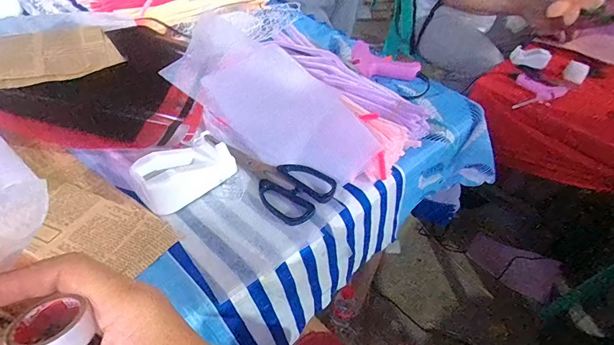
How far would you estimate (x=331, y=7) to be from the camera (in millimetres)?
1220

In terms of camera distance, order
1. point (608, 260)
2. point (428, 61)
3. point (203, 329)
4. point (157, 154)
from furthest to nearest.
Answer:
1. point (428, 61)
2. point (608, 260)
3. point (157, 154)
4. point (203, 329)

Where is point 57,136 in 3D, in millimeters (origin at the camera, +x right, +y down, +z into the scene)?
(-297, -43, 422)

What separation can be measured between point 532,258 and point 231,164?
3.400ft

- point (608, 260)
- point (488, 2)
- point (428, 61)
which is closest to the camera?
point (608, 260)

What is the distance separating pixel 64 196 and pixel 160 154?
0.108 m

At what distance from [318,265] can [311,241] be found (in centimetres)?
4.1

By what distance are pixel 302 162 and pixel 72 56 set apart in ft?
1.163

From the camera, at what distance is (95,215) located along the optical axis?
0.358 m

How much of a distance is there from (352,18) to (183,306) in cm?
123.1

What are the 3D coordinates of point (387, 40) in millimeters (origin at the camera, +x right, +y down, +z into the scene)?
(360, -588, 1579)

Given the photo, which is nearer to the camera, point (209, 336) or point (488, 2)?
point (209, 336)

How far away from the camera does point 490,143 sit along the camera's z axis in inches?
21.86

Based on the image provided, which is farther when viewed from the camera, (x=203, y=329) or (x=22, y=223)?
(x=203, y=329)

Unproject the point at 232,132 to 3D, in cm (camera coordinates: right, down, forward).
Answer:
(-9.5, -5.0, 45.0)

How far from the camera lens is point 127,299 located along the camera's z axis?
165 mm

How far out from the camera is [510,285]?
1.108 meters

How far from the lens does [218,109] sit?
18.22 inches

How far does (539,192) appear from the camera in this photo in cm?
106.2

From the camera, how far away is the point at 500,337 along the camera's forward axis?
1010mm

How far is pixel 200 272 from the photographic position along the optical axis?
0.316 metres

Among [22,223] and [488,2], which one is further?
[488,2]

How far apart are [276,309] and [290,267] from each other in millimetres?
49
